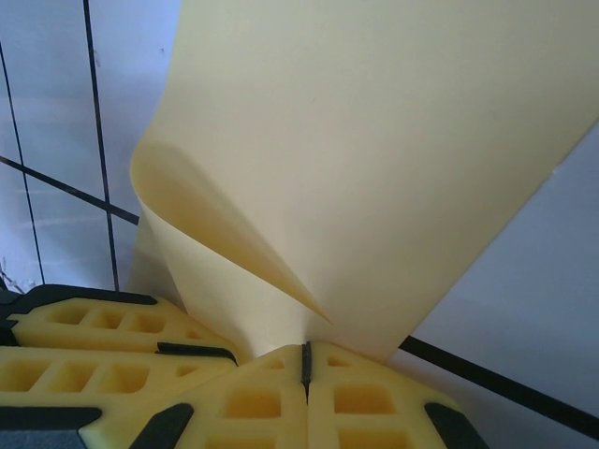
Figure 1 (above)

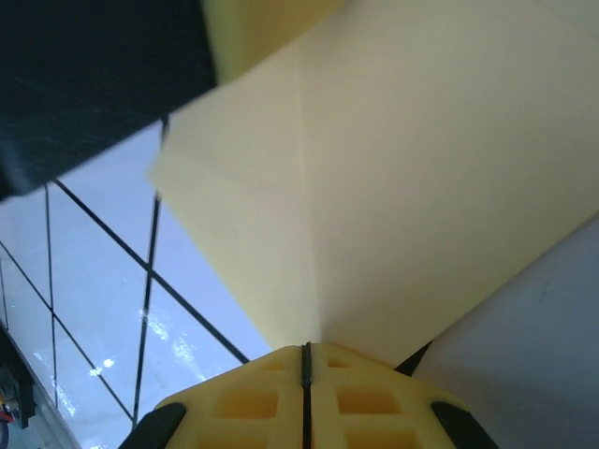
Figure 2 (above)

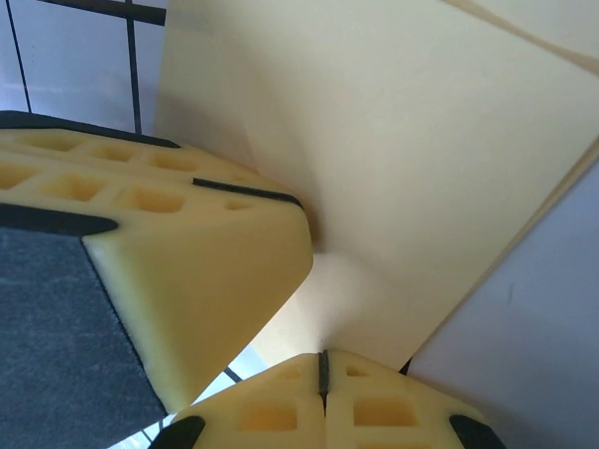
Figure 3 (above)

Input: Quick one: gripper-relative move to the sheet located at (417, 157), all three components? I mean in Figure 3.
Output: 14mm to the right, 54mm up and 5mm back.
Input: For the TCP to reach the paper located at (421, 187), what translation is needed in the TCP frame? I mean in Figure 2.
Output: 22mm to the right, 47mm up and 2mm forward.
